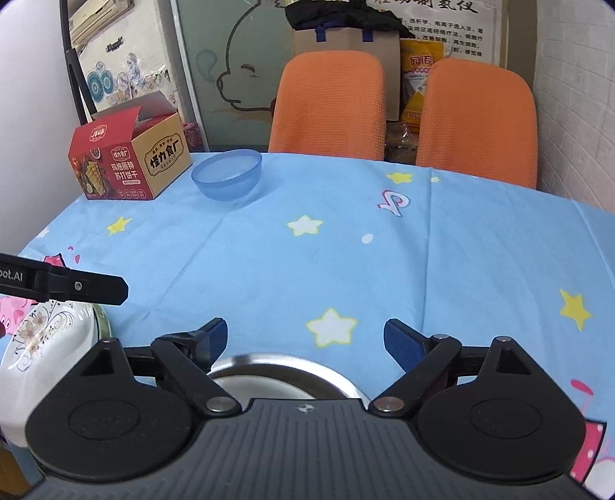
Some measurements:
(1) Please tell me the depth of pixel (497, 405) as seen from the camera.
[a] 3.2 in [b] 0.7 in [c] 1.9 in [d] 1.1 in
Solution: c
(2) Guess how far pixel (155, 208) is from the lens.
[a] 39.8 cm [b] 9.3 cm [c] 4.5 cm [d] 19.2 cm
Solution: a
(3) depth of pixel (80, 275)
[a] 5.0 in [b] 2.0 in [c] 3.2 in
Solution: a
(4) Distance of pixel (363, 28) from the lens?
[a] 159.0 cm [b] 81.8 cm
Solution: b
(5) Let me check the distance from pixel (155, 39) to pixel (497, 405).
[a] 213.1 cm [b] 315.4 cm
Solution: a
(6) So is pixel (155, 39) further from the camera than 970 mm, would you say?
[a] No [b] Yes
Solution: b
